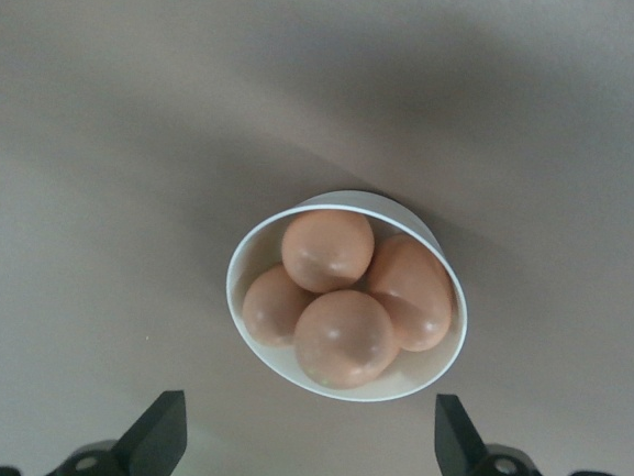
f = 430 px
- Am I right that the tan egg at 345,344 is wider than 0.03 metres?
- Yes.
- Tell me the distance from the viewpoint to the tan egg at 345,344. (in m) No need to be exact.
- 0.18 metres.
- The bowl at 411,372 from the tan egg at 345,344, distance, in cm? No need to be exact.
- 7 centimetres.
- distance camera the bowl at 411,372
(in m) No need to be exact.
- 0.23 metres.
